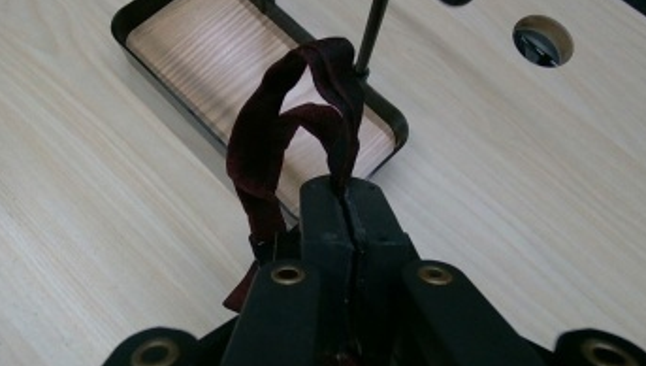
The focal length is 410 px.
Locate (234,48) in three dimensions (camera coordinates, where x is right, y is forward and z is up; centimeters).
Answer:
(-6.4, 29.2, 9.7)

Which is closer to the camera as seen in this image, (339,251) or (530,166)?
(339,251)

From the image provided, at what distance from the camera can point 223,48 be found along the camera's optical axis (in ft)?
0.955

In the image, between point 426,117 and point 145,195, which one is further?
point 426,117

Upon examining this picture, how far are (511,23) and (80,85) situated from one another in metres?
0.334

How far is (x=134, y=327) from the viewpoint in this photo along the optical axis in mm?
238

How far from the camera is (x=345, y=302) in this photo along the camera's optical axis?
83mm

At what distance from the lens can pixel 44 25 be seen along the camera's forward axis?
293mm

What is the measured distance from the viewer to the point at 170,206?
0.262 meters

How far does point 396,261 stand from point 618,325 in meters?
0.270

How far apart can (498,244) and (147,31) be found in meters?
0.286

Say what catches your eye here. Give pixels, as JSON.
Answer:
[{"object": "bow tie", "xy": [279, 138]}]

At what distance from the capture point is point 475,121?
0.306 meters

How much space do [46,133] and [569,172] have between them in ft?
1.206

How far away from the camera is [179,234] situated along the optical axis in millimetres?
257

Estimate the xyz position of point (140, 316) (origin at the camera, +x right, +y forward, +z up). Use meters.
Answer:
(-0.110, 0.240, -0.080)

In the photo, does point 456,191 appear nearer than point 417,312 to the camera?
No

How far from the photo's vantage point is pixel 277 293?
6.7 centimetres
